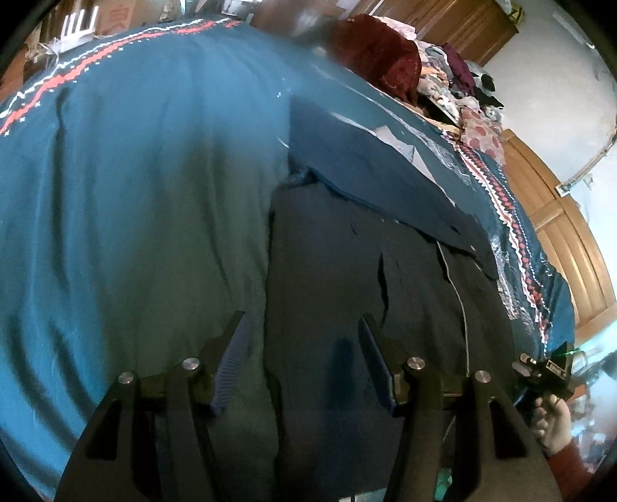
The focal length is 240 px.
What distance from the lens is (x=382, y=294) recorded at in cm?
18.0

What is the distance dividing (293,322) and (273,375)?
0.034 metres

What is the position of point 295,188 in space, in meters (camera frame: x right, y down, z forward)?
(-0.011, -0.062, 0.207)

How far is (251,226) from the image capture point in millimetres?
166

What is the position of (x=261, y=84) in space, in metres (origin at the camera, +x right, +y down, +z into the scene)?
(-0.075, -0.278, 0.304)

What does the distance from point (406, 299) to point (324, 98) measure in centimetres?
42.2

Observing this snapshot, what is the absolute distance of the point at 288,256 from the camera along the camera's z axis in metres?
0.163

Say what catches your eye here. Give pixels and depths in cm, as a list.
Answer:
- teal bedspread [135, 185]: 13.0 cm
- large dark navy garment [339, 270]: 17.2 cm

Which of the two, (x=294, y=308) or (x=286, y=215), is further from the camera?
(x=286, y=215)

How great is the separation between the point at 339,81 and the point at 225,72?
45.5 centimetres

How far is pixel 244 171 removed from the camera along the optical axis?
7.50 inches

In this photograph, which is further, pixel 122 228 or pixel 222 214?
pixel 222 214

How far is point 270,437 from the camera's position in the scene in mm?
100

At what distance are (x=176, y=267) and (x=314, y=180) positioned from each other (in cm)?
16.0

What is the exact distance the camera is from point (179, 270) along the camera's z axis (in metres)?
0.124

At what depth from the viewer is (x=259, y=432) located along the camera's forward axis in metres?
0.099

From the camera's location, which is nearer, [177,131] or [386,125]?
[177,131]

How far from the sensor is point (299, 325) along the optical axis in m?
0.137
